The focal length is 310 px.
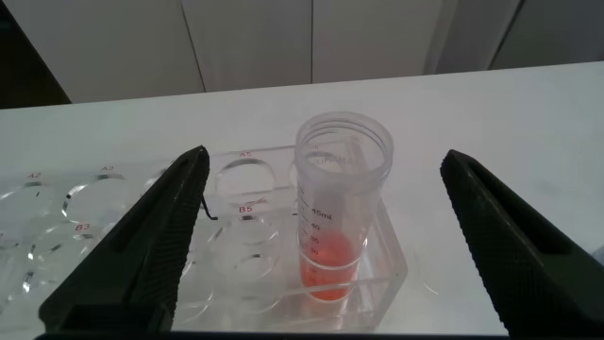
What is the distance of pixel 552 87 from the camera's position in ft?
1.041

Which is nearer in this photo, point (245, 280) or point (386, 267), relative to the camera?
point (245, 280)

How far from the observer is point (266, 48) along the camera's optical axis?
1029mm

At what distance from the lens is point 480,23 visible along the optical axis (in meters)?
0.917

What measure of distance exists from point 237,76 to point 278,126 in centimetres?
87.4

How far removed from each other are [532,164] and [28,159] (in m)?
0.426

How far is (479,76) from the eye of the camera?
333 mm

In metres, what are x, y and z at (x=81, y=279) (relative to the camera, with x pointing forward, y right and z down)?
(0.067, -0.047, 0.024)

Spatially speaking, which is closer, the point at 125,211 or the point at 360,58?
the point at 125,211

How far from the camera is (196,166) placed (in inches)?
4.19

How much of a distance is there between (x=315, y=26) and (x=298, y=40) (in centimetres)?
8.0

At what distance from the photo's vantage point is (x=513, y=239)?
7.8 cm

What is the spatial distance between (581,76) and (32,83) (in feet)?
7.802

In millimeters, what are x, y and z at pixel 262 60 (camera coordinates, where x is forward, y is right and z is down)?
(1058, -116, -375)

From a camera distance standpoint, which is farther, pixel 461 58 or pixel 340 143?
pixel 461 58

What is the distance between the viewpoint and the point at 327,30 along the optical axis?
0.952 metres

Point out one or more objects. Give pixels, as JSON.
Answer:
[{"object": "clear rack", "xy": [113, 189]}]

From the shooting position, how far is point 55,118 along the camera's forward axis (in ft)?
0.993
